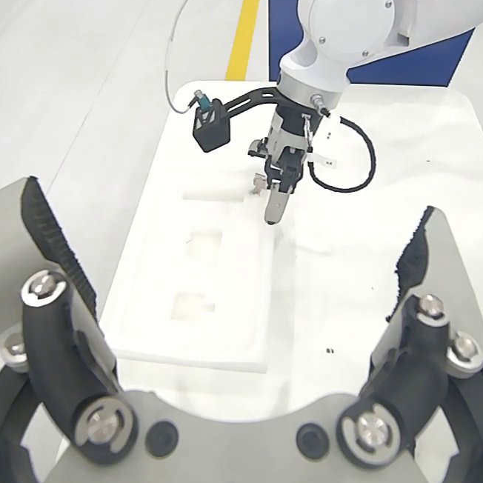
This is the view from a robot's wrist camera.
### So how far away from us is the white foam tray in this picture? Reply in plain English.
Its depth is about 18.4 inches.

